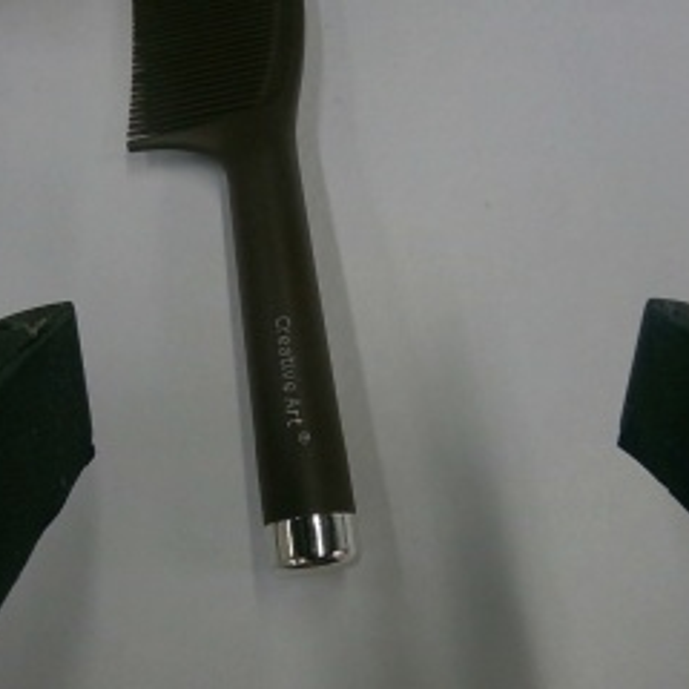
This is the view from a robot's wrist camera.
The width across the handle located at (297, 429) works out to 18 millimeters.
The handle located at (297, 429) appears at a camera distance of 129 millimeters.
